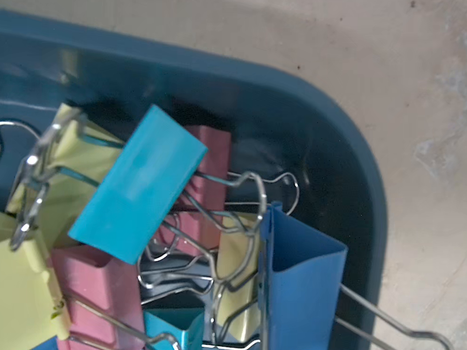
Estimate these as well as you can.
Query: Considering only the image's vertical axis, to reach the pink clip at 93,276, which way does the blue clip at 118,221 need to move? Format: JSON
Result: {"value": "down"}
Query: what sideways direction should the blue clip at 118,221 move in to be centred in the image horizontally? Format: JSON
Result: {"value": "right"}
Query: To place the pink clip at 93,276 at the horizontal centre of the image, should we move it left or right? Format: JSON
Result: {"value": "right"}
